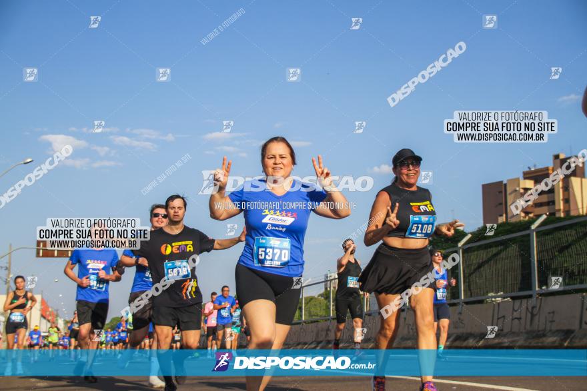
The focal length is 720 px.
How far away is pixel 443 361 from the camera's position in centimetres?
1283

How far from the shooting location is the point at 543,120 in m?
15.1

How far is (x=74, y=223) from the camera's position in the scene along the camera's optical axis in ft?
56.1

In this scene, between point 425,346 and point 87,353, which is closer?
point 425,346

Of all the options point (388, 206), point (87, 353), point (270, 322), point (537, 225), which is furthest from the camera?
point (537, 225)

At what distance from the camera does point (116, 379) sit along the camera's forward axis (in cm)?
1180

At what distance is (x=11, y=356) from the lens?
13656mm

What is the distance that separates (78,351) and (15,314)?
146 inches

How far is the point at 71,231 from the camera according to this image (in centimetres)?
1875

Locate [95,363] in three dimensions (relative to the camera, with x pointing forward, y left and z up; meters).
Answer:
(21.11, 5.77, -4.91)

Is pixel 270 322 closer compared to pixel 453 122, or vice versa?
pixel 270 322

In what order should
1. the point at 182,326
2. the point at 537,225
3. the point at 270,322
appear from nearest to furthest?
the point at 270,322 < the point at 182,326 < the point at 537,225

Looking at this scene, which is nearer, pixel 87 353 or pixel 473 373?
pixel 473 373

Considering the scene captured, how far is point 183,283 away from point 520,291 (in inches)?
356

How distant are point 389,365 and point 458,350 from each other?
17.7 feet

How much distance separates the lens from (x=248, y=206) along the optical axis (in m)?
6.04

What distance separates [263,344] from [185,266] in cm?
328

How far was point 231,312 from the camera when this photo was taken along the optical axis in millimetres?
22938

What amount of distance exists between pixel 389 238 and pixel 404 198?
1.37 feet

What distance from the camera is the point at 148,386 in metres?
9.95

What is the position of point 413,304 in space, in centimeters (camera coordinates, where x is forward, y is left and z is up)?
(661, -109, -99)

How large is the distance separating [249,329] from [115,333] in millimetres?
42711

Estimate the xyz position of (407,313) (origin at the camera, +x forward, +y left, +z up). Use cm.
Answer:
(2020, -320, -330)
